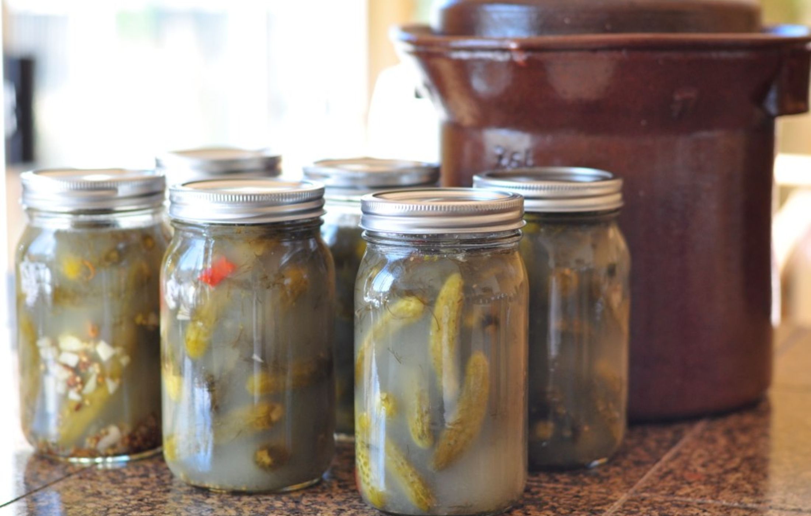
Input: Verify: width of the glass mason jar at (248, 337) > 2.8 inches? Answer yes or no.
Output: Yes.
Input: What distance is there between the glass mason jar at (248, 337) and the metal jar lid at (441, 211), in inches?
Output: 5.5 inches.
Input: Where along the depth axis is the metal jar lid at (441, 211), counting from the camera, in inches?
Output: 34.9 inches.
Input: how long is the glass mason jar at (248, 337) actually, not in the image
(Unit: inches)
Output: 7.1 inches.
